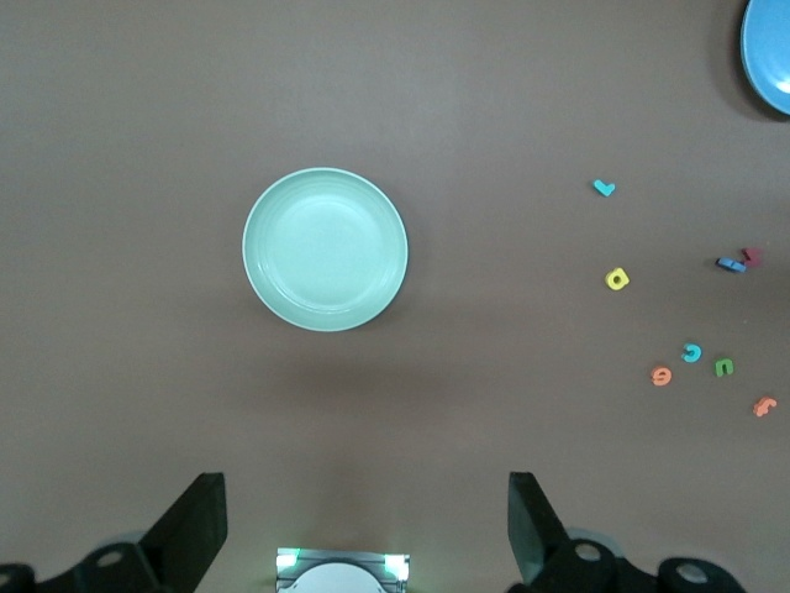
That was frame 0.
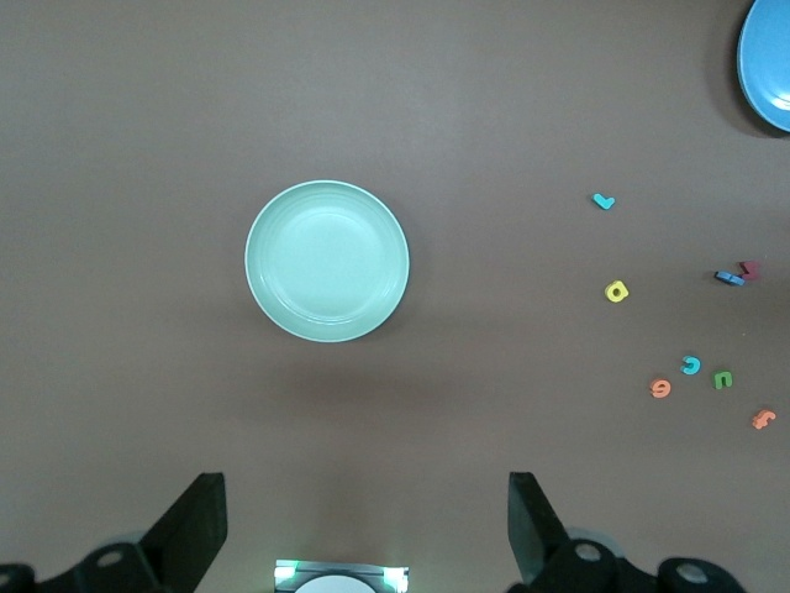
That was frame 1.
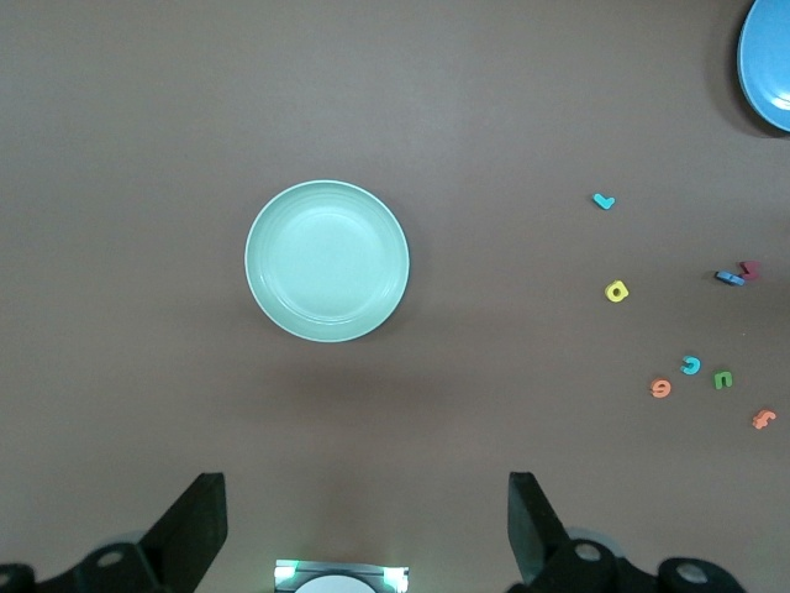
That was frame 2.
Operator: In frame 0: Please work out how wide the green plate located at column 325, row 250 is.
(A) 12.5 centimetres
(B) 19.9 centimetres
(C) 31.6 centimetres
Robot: (B) 19.9 centimetres
